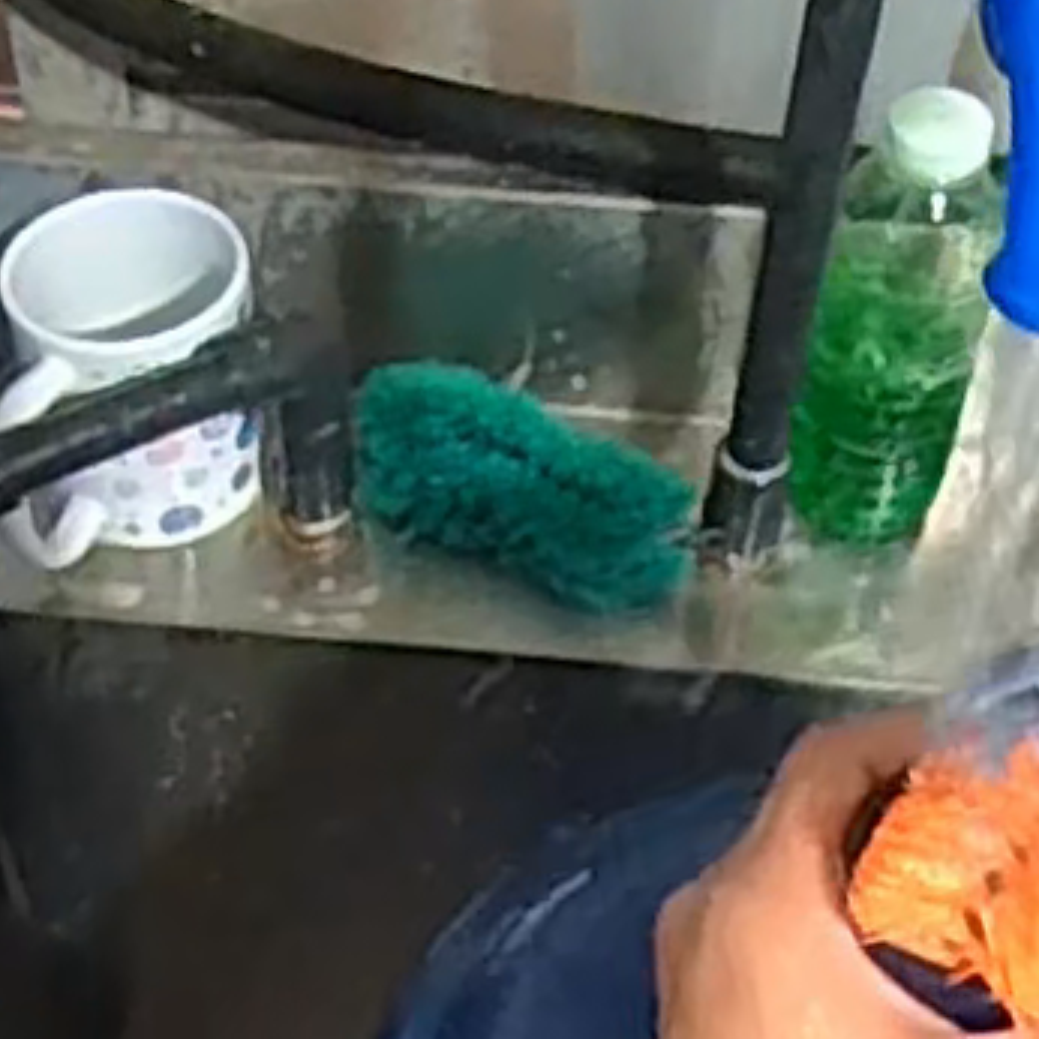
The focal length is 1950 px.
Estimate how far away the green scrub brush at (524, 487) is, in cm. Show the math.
Opposite edges: (354, 420), (693, 558)
Actual size parallel to the image plane ≈ 12.8 cm
Size in pixels = √((693 − 354)² + (558 − 420)²) = 366 px
Depth = focal length × actual size ÷ size in pixels = 1950 × 12.8 ÷ 366 = 68.2 cm
